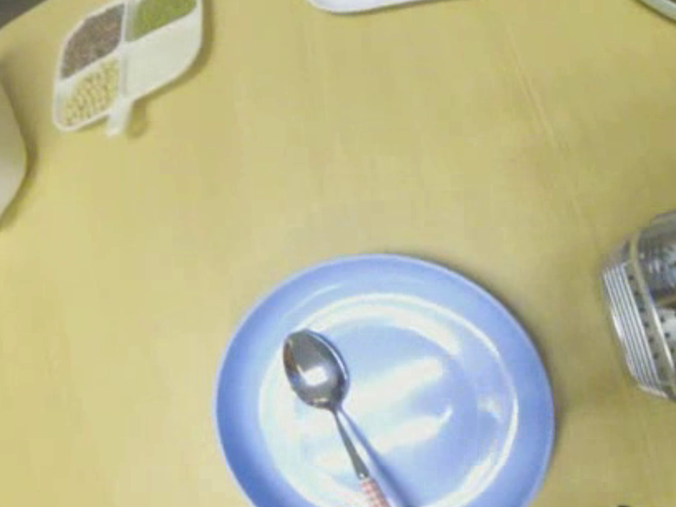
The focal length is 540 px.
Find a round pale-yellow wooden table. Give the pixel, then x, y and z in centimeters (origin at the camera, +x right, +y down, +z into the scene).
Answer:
[458, 144], at (7.6, -8.4, 35.0)

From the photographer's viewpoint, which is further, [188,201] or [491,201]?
[188,201]

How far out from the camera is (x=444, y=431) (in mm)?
304

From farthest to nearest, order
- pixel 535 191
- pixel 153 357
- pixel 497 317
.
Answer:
1. pixel 153 357
2. pixel 535 191
3. pixel 497 317

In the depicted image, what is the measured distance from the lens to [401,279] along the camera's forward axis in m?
0.320

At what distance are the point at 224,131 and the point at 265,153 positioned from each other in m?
0.043

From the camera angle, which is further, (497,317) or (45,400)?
(45,400)

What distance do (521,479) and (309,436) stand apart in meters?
0.135

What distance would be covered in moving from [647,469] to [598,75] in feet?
1.031

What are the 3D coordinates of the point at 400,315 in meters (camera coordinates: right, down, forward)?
(0.037, 0.043, 0.325)

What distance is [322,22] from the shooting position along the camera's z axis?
1.308 ft

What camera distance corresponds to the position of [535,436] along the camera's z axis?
0.901 ft

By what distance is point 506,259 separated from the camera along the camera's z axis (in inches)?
12.80

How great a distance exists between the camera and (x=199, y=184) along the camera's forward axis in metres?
0.390

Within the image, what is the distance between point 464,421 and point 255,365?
136 millimetres

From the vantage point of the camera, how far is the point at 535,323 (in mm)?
311

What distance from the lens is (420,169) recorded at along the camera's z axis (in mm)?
352

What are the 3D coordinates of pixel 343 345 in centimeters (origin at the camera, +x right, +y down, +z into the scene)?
(0.2, 6.4, 33.1)
